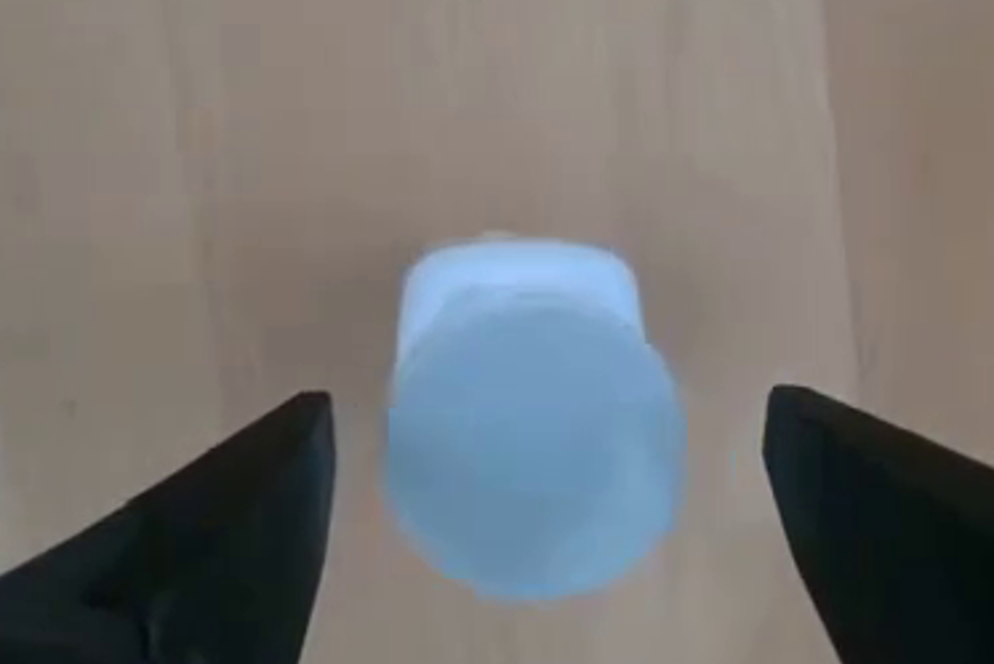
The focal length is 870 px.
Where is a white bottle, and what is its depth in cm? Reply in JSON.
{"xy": [536, 412], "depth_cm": 10.7}
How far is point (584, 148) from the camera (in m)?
0.186
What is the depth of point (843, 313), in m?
0.190
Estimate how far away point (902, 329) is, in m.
0.191
